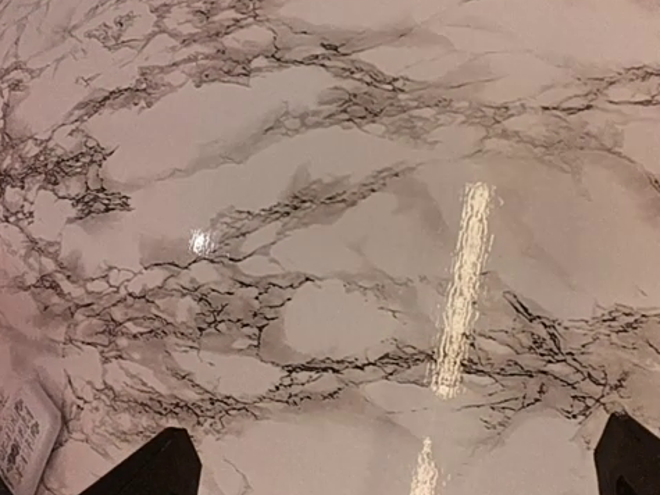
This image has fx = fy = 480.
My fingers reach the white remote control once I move 262 millimeters left, 168 millimeters down and 103 millimeters forward.
